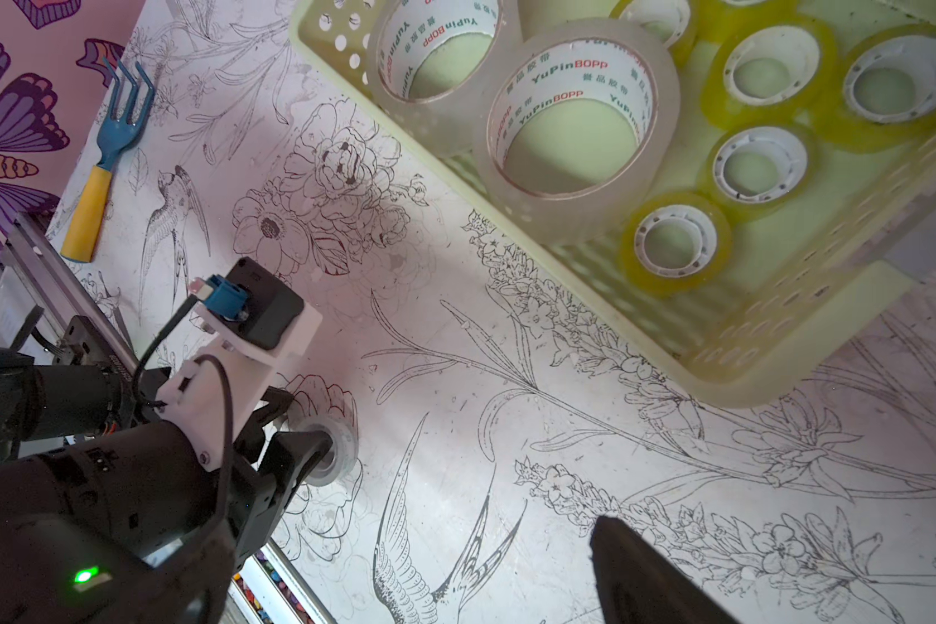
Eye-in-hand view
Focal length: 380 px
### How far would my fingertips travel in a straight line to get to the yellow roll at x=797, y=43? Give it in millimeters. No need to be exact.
276mm

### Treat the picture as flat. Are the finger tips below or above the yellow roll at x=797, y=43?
below

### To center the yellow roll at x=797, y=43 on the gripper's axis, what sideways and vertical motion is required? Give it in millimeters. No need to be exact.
187mm to the right; 122mm up

